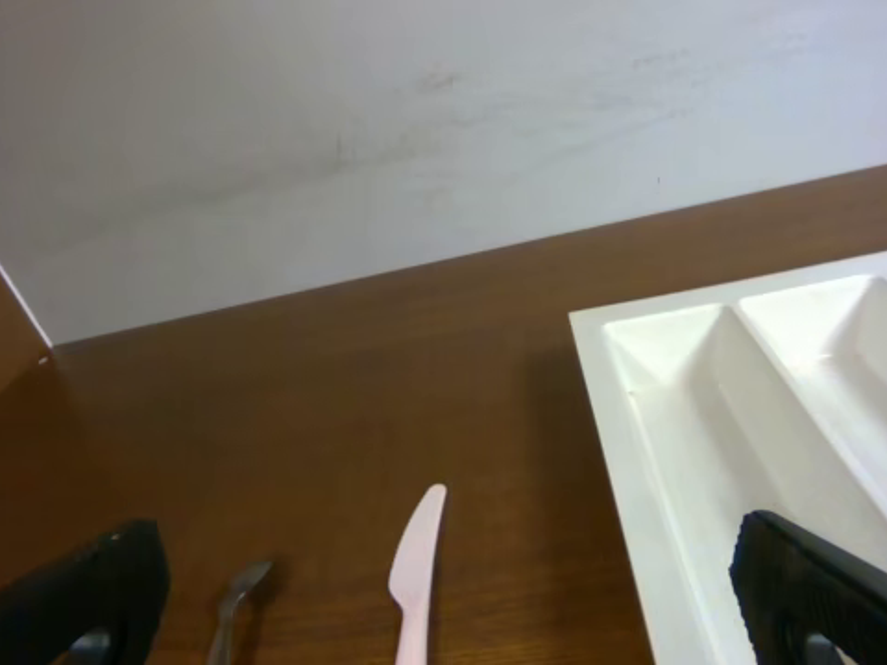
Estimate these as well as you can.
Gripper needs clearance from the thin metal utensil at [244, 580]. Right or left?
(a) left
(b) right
b
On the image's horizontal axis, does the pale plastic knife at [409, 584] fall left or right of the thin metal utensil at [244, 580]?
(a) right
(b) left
a
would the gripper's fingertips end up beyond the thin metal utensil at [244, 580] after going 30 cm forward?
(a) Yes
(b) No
a
